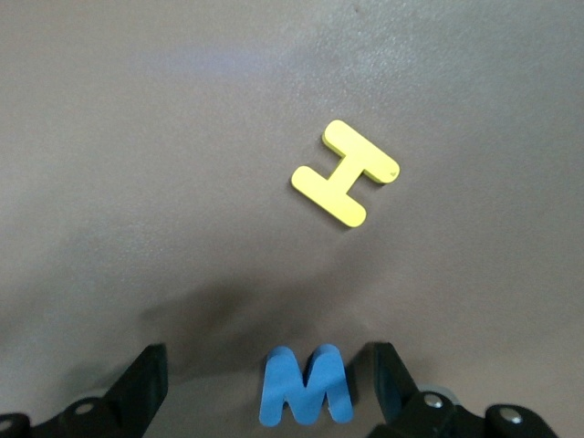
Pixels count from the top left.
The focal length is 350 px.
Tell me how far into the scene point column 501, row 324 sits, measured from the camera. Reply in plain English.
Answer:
It's 14.8 cm away.
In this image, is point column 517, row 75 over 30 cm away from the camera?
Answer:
no
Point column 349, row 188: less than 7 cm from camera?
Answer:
no
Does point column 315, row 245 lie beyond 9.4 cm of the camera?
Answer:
yes
